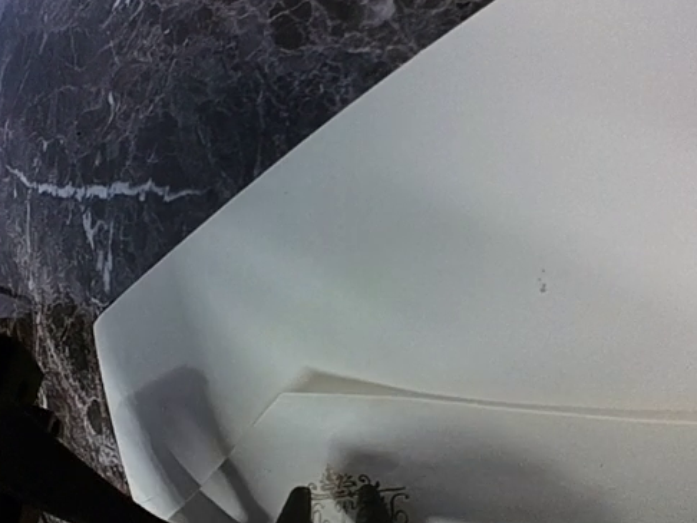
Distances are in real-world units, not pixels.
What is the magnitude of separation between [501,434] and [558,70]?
2.53 inches

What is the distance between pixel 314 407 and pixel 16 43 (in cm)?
42.9

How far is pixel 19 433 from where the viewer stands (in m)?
0.084

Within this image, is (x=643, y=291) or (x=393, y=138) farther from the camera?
(x=393, y=138)

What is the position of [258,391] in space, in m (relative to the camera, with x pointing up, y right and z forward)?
(-0.033, -0.022, 0.118)

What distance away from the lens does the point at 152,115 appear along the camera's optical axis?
159 mm

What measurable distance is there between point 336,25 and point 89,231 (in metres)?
0.142

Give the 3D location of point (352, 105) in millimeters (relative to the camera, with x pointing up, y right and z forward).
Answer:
(34, 1, 103)

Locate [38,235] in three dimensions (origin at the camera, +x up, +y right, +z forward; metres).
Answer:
(0.014, -0.177, 0.241)

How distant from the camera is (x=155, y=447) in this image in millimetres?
151

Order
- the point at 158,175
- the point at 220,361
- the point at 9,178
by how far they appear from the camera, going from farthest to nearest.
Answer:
the point at 9,178
the point at 158,175
the point at 220,361

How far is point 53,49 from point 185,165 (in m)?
0.203

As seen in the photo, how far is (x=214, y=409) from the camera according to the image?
0.130m

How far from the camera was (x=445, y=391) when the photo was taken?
0.290 ft

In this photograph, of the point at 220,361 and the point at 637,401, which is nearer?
the point at 637,401

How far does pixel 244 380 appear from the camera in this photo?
0.399 feet

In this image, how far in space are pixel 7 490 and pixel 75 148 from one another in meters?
0.176

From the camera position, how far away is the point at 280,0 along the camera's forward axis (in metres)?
0.120

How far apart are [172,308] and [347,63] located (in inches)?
3.50

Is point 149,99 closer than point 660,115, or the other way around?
point 660,115

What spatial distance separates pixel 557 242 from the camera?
0.076 metres

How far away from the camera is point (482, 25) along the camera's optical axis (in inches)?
3.31

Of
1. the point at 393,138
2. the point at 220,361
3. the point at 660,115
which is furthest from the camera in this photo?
the point at 220,361
